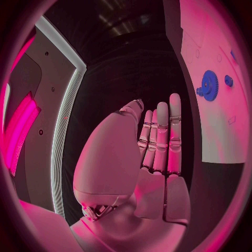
Compared to the surface at (163, 96), how much farther from the lens is the surface at (157, 49)? Don't use digits. -> Fourteen centimetres.
In this image, which is closer: the surface at (189, 145) or the surface at (143, 99)? -> The surface at (189, 145).
How far into the scene is the surface at (155, 74), counting from the camera? Don't use digits. -> Seventy-three centimetres.
Depth of the surface at (80, 149) from the viewer? Don't use digits. -> Ninety-two centimetres.
From the camera, how far is the surface at (73, 127)? Don't use digits. -> One hundred six centimetres.
